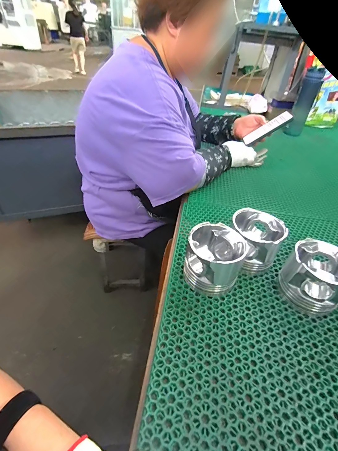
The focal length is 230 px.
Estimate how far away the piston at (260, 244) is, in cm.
44.7
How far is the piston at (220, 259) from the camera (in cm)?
40.7
